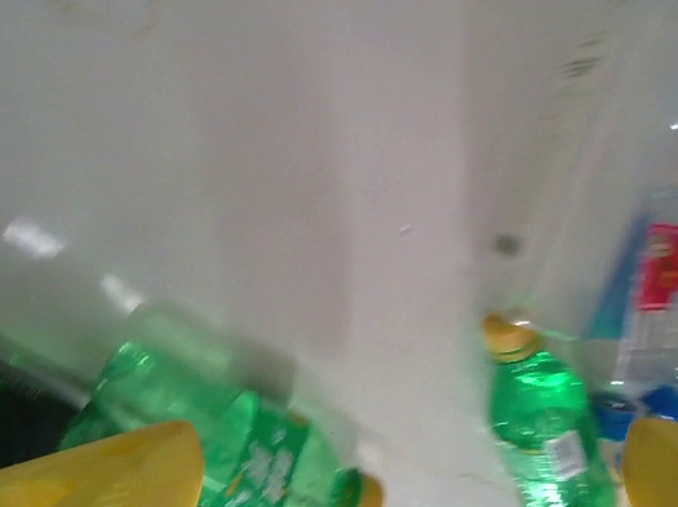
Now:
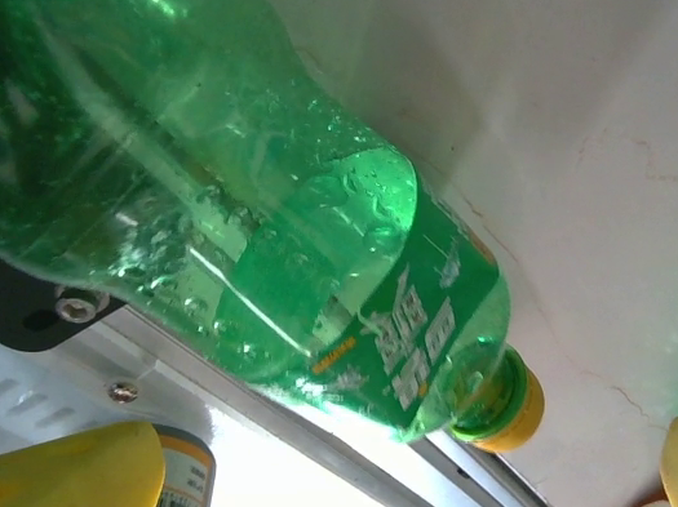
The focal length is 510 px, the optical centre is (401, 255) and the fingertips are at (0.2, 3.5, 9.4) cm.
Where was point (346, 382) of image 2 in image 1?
[240, 498]
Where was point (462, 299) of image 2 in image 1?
[291, 445]
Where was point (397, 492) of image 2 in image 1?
out of view
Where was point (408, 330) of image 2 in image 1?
[263, 466]
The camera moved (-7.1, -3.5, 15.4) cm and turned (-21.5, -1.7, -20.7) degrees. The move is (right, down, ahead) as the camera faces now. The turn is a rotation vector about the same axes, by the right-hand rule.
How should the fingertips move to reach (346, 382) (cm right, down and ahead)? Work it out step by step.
Same point in image 1: (240, 498)
Lens distortion: small
Corrected for the turn = (240, 498) rotated by (21.5, 1.7, 20.7) degrees = (232, 231)
Disparity in y = 231 - 382 = -151 px
Pixels from centre = 231 - 255 = -24 px
Depth = (focal length × move down - pixels from centre × move ahead) / disparity = (510 × (-3.5) - (-24) × 15.4) / (-151) = (-1785 - (-369.6)) / (-151) = -1415.4 / (-151) = 9.4 cm
Right of the camera = (x - centre x) × depth / focal length = (346 - 401) × 9.4 / 510 = -1.0 cm
Down from the camera = (y - centre y) × depth / focal length = (382 - 255) × 9.4 / 510 = 2.3 cm
From the fingertips = (right, down, depth) - fingertips = (-1.0, 2.3, 9.4) - (0.2, 3.5, 9.4) = (-1.2, -1.2, 0.0) cm
Is that point where the fingertips would close? maybe
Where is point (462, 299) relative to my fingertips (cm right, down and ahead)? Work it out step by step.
Same point in image 1: (291, 445)
Lens distortion: small
Corrected for the turn = (291, 445) rotated by (21.5, 1.7, 20.7) degrees = (288, 204)
Disparity in x = 288 - 462 = -174 px
Pixels from centre = 288 - 401 = -113 px
Depth = (focal length × move right - pixels from centre × move ahead) / disparity = (510 × (-7.1) - (-113) × 15.4) / (-174) = (-3621 - (-1740.2)) / (-174) = -1880.8 / (-174) = 10.8 cm
Right of the camera = (x - centre x) × depth / focal length = (462 - 401) × 10.8 / 510 = 1.3 cm
Down from the camera = (y - centre y) × depth / focal length = (299 - 255) × 10.8 / 510 = 0.9 cm
From the fingertips = (right, down, depth) - fingertips = (1.3, 0.9, 10.8) - (0.2, 3.5, 9.4) = (1.1, -2.6, 1.4) cm
Is that point where the fingertips would close? no
